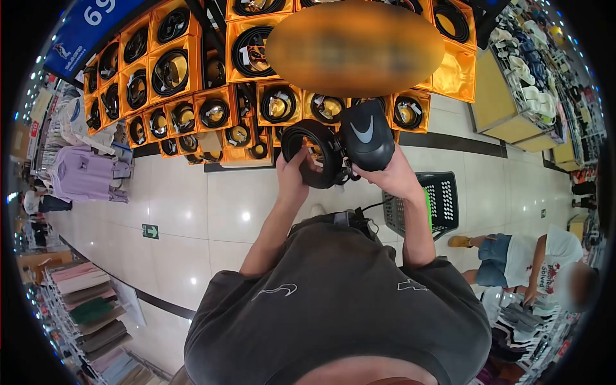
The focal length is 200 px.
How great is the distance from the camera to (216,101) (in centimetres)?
61.0

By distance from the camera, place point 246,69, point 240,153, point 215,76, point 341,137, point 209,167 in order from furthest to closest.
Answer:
point 209,167 → point 240,153 → point 215,76 → point 246,69 → point 341,137

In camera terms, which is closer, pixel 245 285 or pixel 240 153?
pixel 245 285

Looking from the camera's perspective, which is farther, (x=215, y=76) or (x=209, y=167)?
(x=209, y=167)

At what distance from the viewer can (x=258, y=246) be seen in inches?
15.13

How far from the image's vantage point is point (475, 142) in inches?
65.47

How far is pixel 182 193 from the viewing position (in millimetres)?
1559

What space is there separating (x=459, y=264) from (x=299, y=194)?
210.7cm

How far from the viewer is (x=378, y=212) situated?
1.557m

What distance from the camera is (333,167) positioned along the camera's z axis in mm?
308

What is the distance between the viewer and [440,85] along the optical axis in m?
0.384

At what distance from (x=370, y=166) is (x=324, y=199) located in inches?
57.23

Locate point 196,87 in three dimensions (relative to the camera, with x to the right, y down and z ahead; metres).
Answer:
(-0.281, -0.246, 0.371)

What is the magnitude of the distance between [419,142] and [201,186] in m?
2.019

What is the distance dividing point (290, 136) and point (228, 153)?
3.355 feet

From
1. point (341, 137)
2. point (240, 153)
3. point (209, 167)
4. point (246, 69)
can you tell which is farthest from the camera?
point (209, 167)

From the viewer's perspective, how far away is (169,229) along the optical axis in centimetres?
156.2

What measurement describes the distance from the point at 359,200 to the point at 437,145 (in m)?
0.973

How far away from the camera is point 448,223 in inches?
43.45

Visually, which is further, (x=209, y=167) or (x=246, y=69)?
(x=209, y=167)

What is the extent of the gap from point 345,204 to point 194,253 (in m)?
1.457

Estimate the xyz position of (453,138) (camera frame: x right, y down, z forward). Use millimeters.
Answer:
(1468, -524, 1620)

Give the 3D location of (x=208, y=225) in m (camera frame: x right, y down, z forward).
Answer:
(-0.915, 0.317, 1.556)
